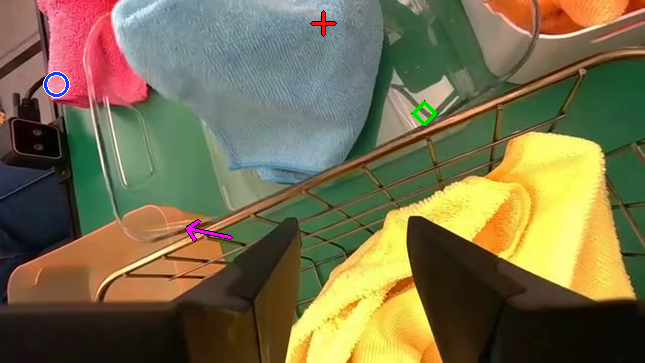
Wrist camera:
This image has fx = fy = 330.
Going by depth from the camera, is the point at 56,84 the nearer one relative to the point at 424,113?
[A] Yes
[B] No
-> [B] No
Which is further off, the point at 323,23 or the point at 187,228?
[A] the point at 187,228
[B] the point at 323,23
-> [A] the point at 187,228
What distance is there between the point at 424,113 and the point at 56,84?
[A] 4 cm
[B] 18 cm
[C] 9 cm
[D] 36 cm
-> [D] 36 cm
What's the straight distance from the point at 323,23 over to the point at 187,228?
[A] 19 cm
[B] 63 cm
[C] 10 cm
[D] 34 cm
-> [A] 19 cm
